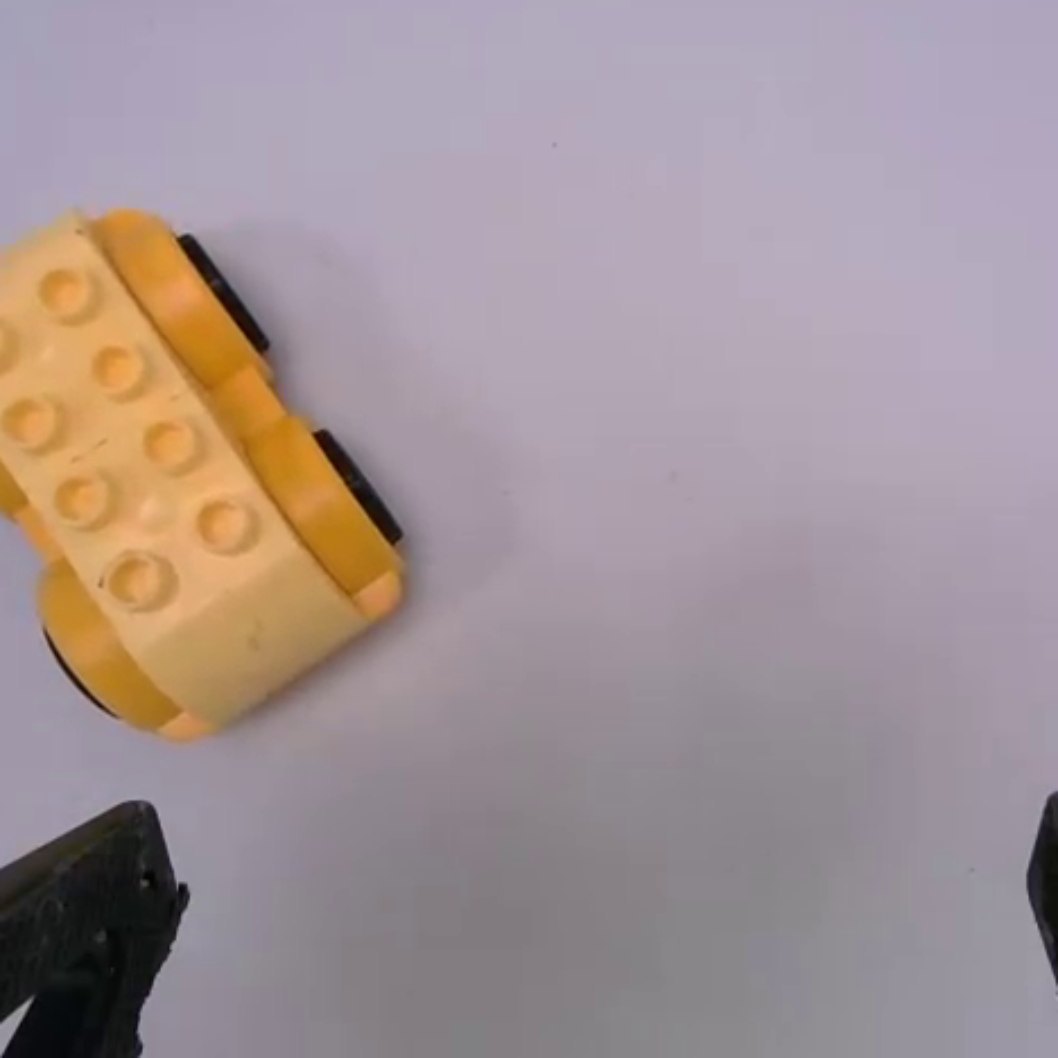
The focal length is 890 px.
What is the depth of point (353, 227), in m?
0.20
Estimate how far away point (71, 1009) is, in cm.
8.2
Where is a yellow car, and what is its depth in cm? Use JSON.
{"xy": [143, 471], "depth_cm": 14.3}
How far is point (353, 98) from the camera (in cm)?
19.9
